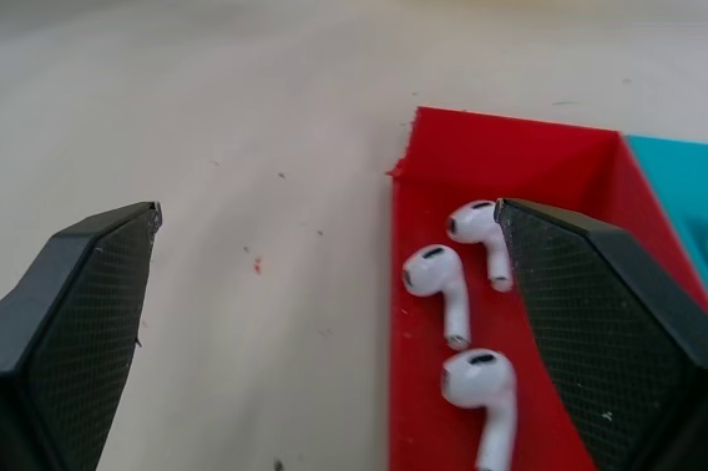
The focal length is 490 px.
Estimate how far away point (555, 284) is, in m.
0.081
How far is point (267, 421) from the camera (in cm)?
14.2
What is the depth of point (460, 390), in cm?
13.8
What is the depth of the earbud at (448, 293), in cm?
15.8
